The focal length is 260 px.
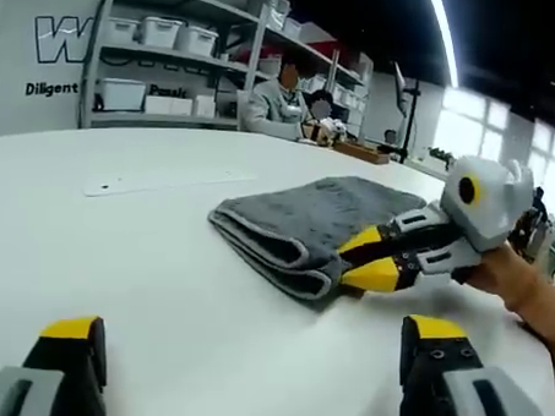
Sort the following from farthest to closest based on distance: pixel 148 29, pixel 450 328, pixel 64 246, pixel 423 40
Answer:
pixel 423 40 → pixel 148 29 → pixel 64 246 → pixel 450 328

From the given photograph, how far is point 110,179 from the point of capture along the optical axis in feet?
1.06

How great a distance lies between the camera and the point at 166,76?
2.26 m

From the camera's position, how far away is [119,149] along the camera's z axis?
47.3 cm

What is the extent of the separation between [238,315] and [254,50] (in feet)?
8.65

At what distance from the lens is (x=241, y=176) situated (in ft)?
1.54

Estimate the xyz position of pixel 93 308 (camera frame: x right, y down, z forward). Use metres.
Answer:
(-0.115, 0.065, 0.125)

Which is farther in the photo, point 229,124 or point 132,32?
point 229,124

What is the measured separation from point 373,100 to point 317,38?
1928 mm

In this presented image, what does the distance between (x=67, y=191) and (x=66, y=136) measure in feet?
1.45

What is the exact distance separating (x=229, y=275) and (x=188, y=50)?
7.119 ft

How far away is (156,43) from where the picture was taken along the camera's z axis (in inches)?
60.44

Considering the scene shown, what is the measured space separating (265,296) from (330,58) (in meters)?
4.38

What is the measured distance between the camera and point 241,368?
12.3cm

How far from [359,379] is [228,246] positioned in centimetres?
16.5

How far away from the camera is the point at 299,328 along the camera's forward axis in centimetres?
16.4

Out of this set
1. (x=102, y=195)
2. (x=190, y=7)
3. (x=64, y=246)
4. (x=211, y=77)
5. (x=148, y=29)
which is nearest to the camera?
(x=64, y=246)

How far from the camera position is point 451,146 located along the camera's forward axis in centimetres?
433.9

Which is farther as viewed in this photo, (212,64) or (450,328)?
(212,64)

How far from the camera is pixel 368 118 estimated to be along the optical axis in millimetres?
5028

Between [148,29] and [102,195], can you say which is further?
[148,29]

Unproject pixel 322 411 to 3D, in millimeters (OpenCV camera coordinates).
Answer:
(27, 108, 105)

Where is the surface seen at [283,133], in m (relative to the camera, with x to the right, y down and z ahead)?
(0.036, -0.389, 1.327)
